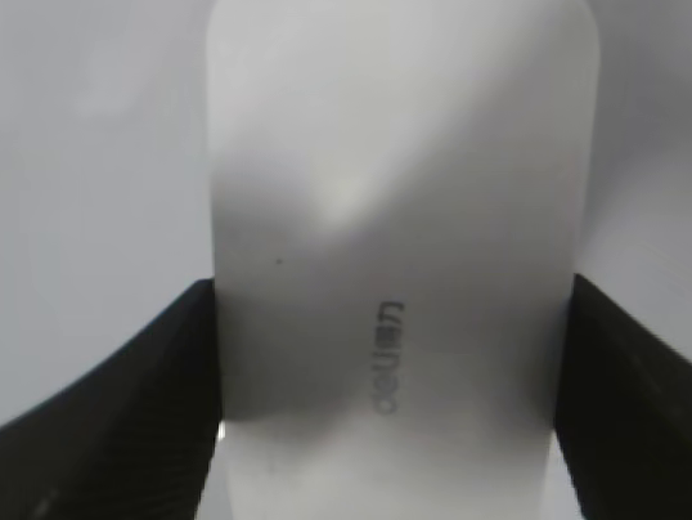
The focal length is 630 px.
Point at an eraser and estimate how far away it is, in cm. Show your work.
Position in the image: (398, 187)
Edge pixels: (214, 234), (576, 234)
Span in pixels = 576 - 214 = 362 px
True span: about 5.9 cm
Distance from the camera = focal length * true span / span in pixels = 630 * 5.9 / 362 = 10.3 cm
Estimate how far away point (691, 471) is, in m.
0.069
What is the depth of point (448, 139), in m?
0.099
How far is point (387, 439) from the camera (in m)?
0.108
